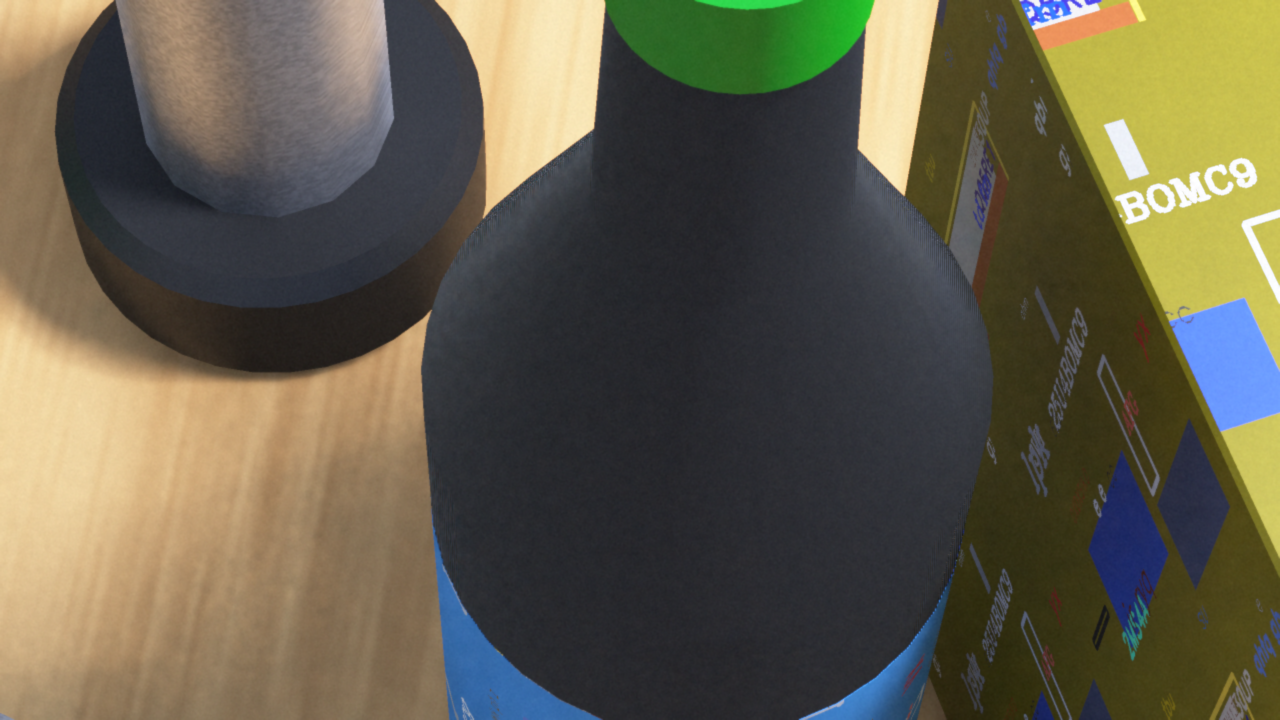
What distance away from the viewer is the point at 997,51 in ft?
1.613

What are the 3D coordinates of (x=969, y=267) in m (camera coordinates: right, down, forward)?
(0.050, -0.014, 0.540)

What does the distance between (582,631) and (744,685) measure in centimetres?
2.4

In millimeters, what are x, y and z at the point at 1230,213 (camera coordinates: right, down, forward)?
(77, -19, 464)

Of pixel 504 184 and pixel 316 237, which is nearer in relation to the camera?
pixel 316 237

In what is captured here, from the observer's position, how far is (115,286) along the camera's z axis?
2.191ft

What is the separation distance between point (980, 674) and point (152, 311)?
0.170 metres

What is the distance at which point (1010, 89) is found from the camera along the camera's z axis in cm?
49.1

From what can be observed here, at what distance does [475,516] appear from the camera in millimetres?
461

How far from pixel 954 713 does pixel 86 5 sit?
0.227 metres

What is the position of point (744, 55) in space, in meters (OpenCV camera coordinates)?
(0.011, -0.032, 0.371)

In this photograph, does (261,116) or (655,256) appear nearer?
(655,256)

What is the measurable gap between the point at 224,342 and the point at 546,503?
225 millimetres

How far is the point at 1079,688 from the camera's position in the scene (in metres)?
0.551

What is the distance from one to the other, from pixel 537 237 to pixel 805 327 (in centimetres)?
3.7

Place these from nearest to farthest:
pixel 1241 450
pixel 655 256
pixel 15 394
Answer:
pixel 655 256
pixel 1241 450
pixel 15 394

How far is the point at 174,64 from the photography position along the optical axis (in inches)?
24.05

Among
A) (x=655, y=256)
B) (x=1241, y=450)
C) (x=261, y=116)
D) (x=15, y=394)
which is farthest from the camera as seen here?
(x=15, y=394)

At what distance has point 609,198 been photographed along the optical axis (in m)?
0.413

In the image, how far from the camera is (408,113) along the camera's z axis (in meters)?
0.663

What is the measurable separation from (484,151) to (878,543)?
240 millimetres

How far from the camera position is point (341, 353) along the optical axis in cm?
67.1

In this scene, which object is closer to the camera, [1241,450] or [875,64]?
[1241,450]
